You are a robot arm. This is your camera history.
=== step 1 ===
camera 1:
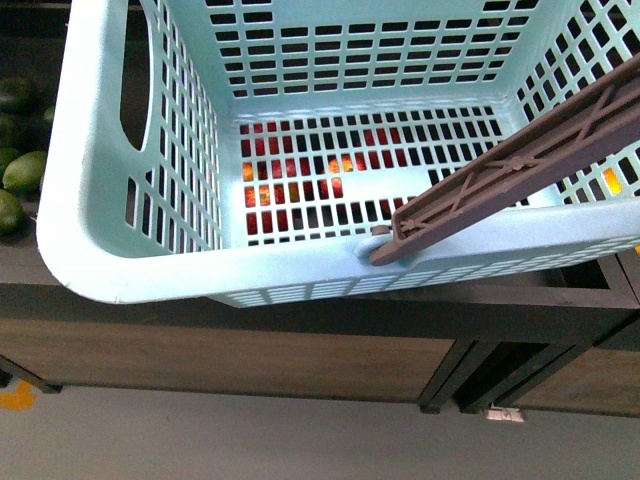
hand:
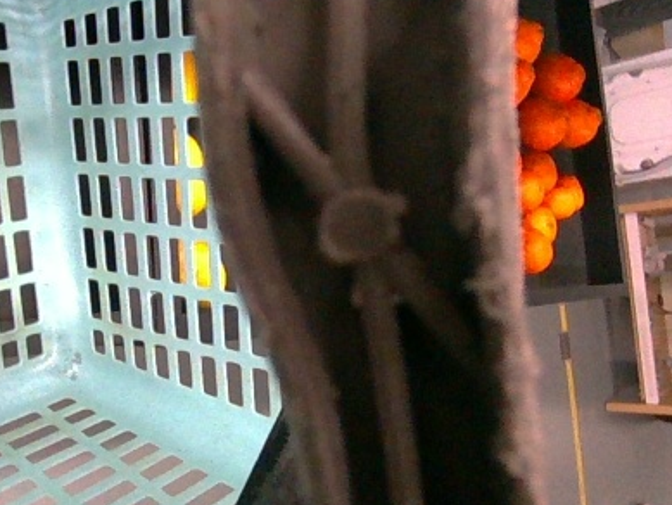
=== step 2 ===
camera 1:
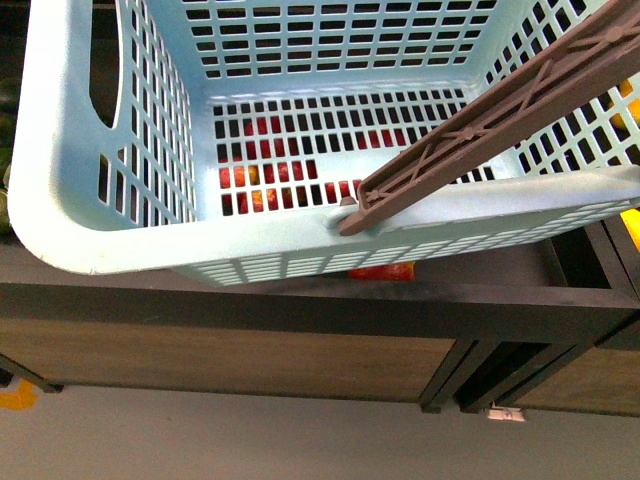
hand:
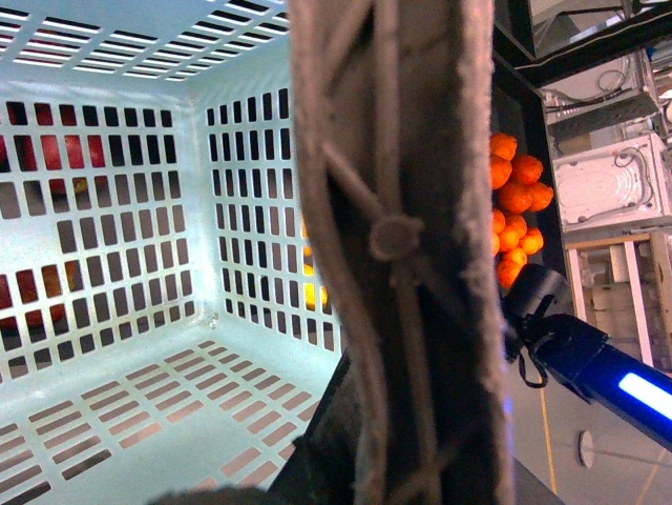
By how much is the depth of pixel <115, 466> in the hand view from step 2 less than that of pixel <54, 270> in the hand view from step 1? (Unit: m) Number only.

0.105

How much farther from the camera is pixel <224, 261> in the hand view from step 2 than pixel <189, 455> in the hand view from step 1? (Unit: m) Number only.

0.050

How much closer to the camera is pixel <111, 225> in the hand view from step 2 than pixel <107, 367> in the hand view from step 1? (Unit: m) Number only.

0.045

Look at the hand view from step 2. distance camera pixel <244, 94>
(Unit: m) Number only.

0.289

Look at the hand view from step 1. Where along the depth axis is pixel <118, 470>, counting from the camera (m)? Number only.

0.289

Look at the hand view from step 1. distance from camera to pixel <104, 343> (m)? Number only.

0.342

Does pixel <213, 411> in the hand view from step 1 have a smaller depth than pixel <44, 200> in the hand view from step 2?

Nope

